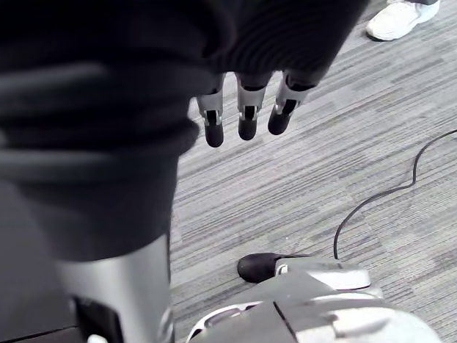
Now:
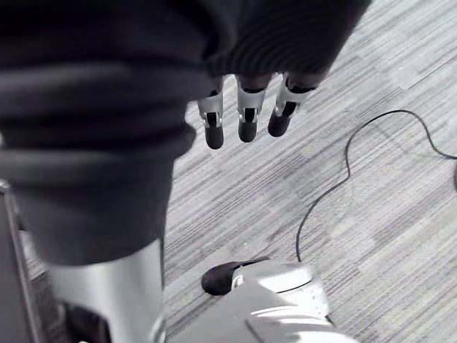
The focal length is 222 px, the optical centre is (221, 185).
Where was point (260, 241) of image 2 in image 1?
[304, 238]
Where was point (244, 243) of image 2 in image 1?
[286, 237]
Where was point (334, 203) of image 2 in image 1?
[393, 215]
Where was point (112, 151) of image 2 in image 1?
on the gripper
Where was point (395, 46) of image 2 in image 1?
out of view
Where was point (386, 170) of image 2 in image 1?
out of view
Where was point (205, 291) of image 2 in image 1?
[239, 276]
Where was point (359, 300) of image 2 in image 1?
hidden
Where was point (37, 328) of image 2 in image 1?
hidden
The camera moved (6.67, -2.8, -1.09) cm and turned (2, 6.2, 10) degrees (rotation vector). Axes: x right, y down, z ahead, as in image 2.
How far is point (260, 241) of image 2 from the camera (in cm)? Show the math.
Match in image 1: (304, 238)
Lens distortion: small
Corrected for the turn = (304, 238) rotated by (-2, -6.2, -10) degrees = (286, 231)
Disparity in x = 286 - 260 = 26 px
Pixels from centre = 286 - 221 = 65 px
Depth = (focal length * move right - pixels from centre * move ahead) / disparity = (222 * 6.67 - 65 * (-1.09)) / 26 = (1480.74 - (-70.85)) / 26 = 1551.59 / 26 = 59.7 cm
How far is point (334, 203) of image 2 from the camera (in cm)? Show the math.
Match in image 1: (393, 215)
Lens distortion: small
Corrected for the turn = (393, 215) rotated by (-2, -6.2, -10) degrees = (361, 194)
Disparity in x = 361 - 334 = 27 px
Pixels from centre = 361 - 221 = 140 px
Depth = (focal length * move right - pixels from centre * move ahead) / disparity = (222 * 6.67 - 140 * (-1.09)) / 27 = (1480.74 - (-152.6)) / 27 = 1633.34 / 27 = 60.5 cm
